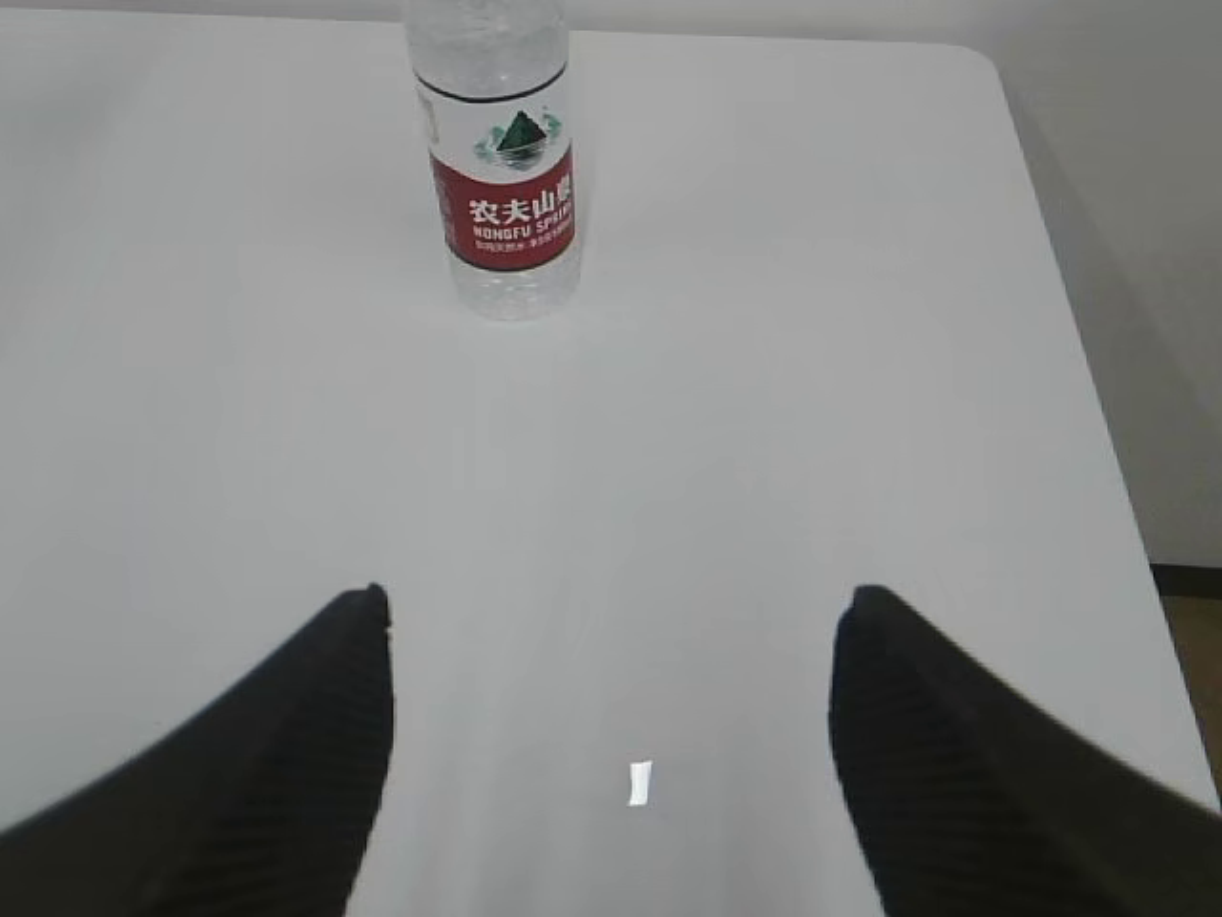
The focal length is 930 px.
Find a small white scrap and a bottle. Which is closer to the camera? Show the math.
Small white scrap: at (644, 780), depth ≈ 32.5 cm
Bottle: at (501, 170), depth ≈ 39.1 cm
Depths: 32.5 < 39.1
Closer: small white scrap
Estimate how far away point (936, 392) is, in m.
0.433
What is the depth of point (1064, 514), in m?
0.392
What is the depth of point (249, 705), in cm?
8.6
